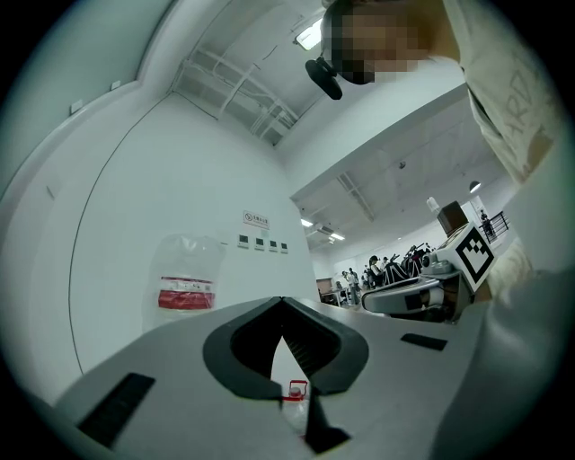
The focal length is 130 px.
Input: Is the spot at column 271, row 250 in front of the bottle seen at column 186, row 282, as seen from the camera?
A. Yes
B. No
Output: B
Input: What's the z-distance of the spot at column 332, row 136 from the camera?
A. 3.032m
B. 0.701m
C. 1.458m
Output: C
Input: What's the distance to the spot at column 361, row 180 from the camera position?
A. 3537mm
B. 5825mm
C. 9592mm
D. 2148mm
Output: A
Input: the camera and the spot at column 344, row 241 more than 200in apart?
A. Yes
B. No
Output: A
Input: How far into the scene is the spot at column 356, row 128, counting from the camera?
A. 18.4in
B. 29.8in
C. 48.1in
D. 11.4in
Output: C
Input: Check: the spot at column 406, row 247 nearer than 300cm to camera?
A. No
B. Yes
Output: A
